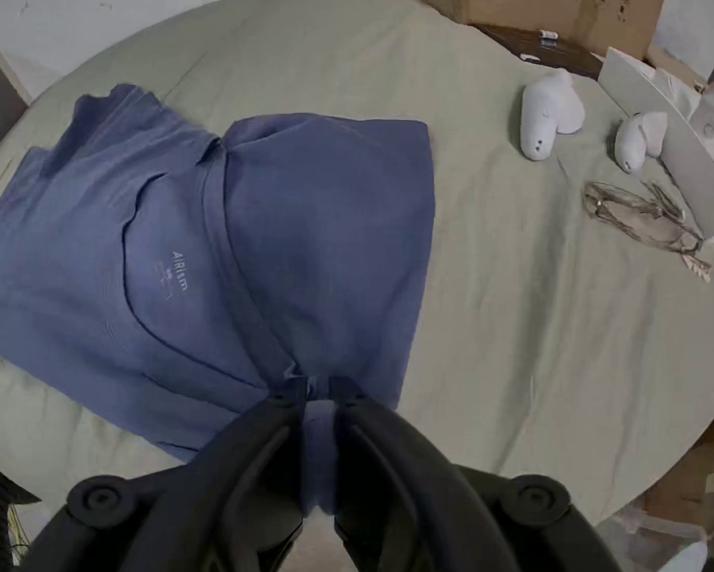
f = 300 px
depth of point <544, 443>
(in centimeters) I'd say 12.0 cm.
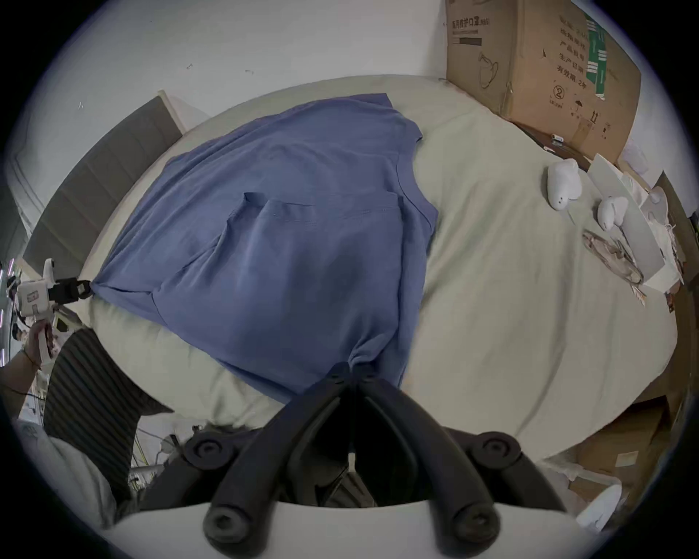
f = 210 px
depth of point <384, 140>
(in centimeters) I'd say 23.3 cm.
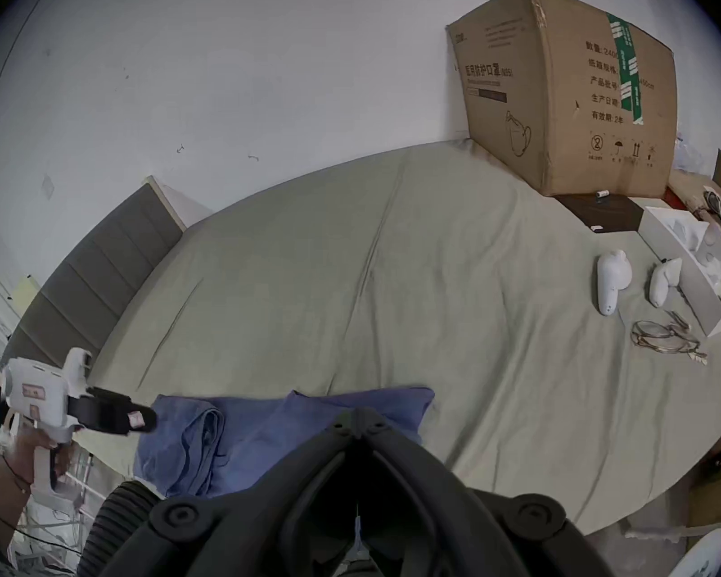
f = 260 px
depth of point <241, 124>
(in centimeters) I'd say 88.1 cm.
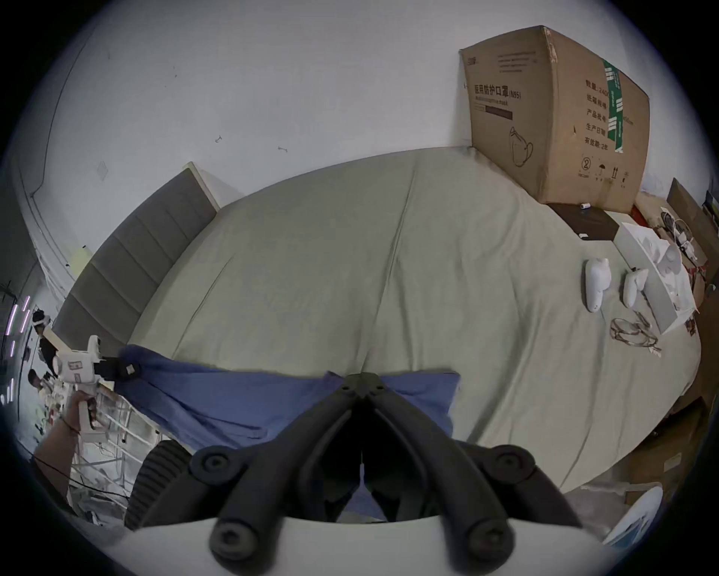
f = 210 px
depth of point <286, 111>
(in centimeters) I'd say 73.3 cm.
